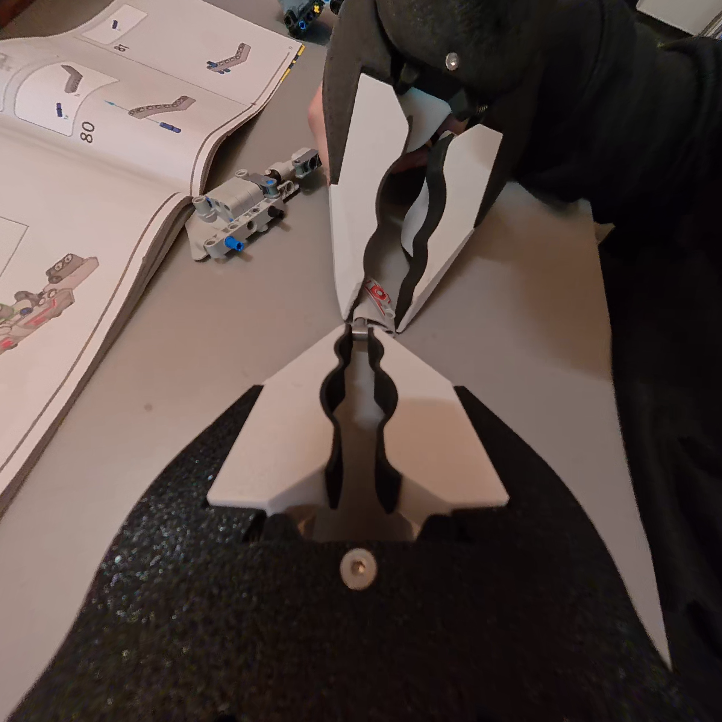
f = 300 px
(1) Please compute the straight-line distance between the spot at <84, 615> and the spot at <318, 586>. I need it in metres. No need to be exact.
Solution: 0.04
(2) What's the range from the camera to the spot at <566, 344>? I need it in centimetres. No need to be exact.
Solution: 20
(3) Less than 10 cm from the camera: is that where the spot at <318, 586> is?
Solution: Yep
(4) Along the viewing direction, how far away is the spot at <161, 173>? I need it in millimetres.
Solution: 169
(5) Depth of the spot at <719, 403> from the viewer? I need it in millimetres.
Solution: 160
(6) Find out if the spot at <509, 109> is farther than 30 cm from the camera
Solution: Nope
